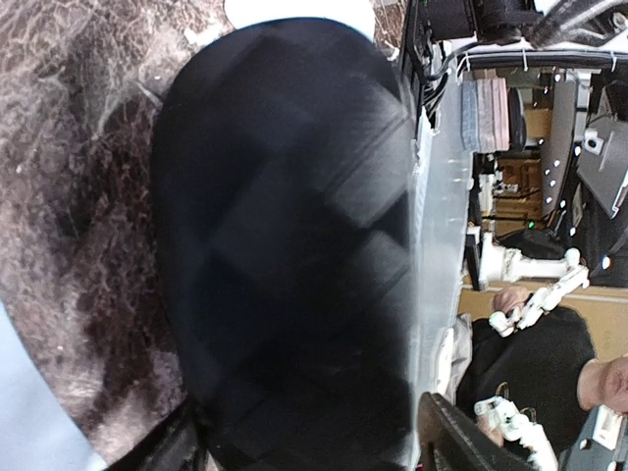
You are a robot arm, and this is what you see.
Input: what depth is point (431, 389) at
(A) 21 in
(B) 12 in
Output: (A) 21 in
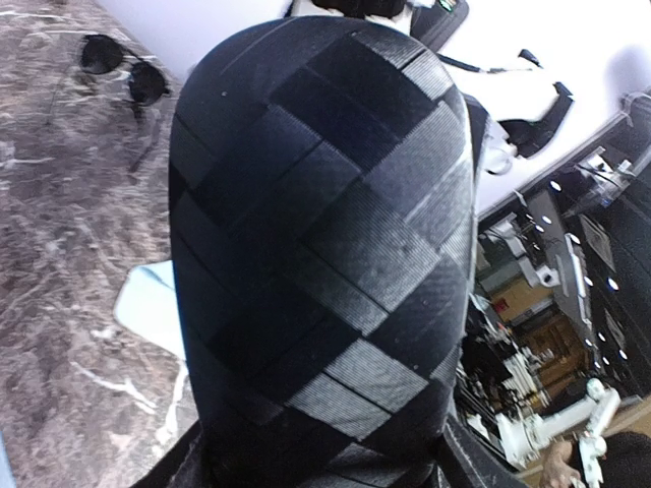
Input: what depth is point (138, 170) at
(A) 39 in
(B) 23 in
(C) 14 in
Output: (C) 14 in
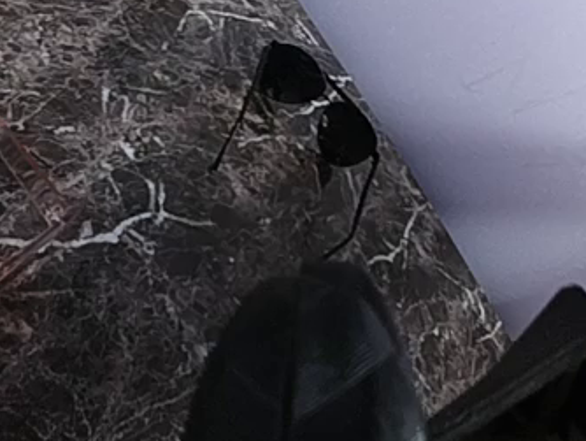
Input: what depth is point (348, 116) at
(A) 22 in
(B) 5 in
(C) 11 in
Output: (A) 22 in
